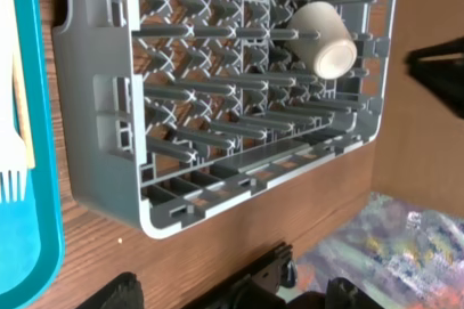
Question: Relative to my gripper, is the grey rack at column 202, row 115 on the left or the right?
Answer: left

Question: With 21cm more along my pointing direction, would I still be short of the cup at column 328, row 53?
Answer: yes

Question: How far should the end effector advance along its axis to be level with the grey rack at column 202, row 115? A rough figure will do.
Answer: 34cm

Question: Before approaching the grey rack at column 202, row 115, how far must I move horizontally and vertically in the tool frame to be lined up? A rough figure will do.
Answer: 4cm left, 7cm down

